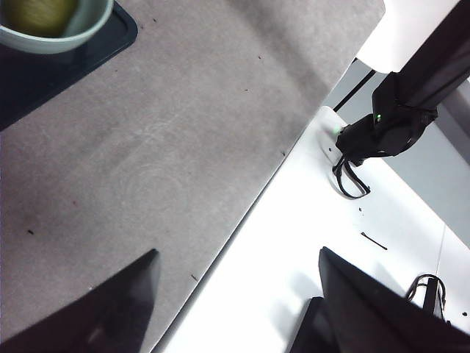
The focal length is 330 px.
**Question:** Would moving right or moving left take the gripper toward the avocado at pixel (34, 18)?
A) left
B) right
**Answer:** A)

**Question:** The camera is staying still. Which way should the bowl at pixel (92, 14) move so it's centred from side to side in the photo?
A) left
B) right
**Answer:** B)

